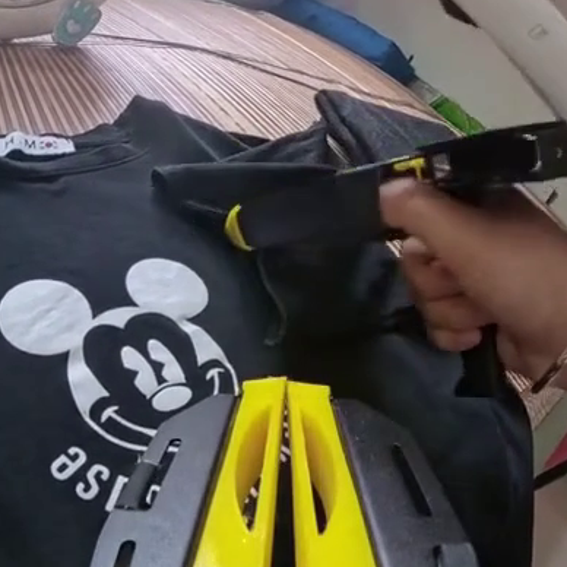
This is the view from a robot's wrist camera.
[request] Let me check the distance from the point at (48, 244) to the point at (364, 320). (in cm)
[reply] 21.6 centimeters
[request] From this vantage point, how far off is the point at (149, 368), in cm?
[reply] Estimated at 21.0 centimeters.
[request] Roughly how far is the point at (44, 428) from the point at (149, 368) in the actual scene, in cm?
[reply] Roughly 6.4 centimeters in a straight line.
